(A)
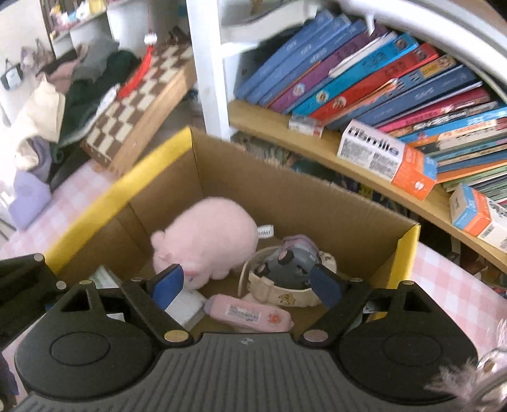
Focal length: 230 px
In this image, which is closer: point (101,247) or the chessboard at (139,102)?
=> Point (101,247)
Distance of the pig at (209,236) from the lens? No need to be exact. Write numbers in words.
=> Twenty centimetres
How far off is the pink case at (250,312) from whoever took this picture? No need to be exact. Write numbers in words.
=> Nineteen centimetres
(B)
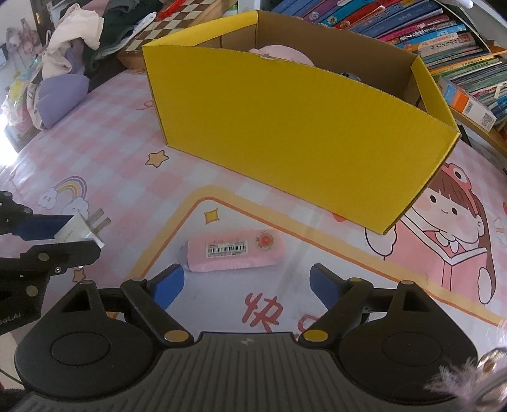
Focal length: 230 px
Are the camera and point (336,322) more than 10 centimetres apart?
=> Nope
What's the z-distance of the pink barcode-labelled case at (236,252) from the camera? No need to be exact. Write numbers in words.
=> Sixteen centimetres
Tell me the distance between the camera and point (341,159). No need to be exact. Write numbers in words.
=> Fifteen centimetres
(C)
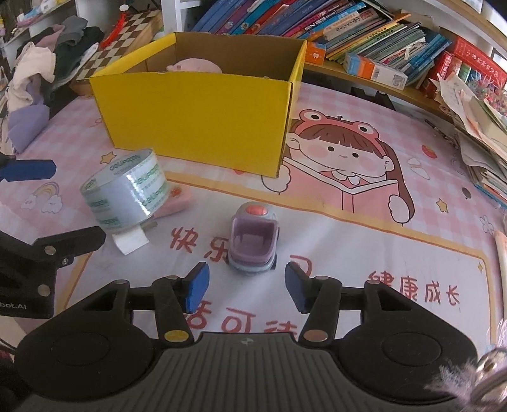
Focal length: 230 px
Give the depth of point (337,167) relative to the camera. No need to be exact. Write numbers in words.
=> Twenty-nine centimetres
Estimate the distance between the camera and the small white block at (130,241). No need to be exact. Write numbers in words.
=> Twenty centimetres
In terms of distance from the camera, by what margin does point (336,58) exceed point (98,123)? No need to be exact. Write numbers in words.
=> Ten centimetres
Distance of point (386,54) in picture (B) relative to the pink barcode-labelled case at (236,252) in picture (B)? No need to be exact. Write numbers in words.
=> Thirty centimetres
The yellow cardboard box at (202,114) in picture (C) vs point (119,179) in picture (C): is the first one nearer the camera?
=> Nope
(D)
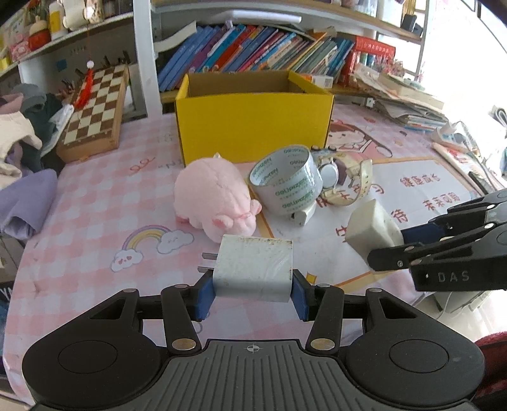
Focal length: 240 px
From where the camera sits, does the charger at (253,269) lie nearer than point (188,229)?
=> Yep
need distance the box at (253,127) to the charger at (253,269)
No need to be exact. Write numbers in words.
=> Twenty-five centimetres
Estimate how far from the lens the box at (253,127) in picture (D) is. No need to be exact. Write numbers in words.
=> Thirty-two centimetres
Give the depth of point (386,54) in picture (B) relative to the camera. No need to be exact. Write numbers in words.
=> Twenty-one centimetres
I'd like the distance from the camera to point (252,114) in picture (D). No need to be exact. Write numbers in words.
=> Thirty-one centimetres
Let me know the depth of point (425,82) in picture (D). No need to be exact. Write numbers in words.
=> Sixty-five centimetres
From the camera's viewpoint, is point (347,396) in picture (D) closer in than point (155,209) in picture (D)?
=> Yep
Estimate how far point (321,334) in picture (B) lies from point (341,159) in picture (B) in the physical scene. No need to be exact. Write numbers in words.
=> Twelve centimetres
